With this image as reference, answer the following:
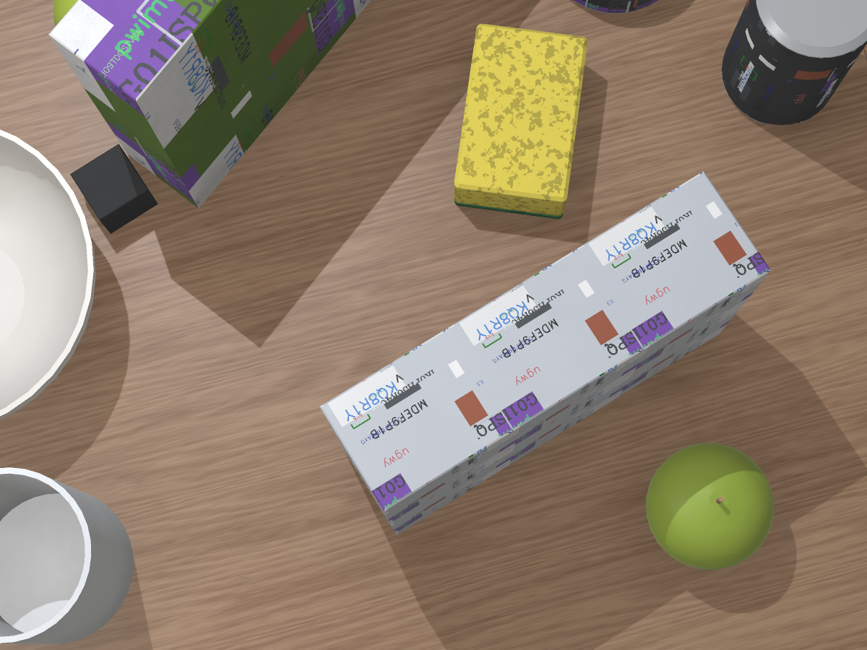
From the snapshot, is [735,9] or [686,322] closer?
[686,322]

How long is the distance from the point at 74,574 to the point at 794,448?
404mm

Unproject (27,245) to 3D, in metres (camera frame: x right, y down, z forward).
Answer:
(-0.231, -0.045, 0.960)

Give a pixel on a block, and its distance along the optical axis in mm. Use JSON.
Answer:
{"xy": [113, 188], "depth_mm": 940}

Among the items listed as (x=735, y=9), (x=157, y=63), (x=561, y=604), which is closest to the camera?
(x=157, y=63)

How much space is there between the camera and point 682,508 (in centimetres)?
87.5

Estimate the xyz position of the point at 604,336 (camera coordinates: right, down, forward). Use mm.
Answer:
(80, 6, 788)

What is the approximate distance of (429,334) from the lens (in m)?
0.954

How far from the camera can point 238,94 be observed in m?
0.898

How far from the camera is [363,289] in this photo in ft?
3.148

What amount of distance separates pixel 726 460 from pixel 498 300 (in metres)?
0.173

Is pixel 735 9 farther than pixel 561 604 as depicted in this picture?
Yes

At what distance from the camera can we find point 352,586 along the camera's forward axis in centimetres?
92.8

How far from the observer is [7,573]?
92.8cm

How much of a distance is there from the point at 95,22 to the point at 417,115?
243 mm

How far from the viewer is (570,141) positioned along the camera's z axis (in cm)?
93.2

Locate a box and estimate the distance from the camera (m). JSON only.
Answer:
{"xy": [547, 352], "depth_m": 0.787}

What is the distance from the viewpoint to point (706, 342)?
0.951m

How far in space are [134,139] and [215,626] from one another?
26.8 cm
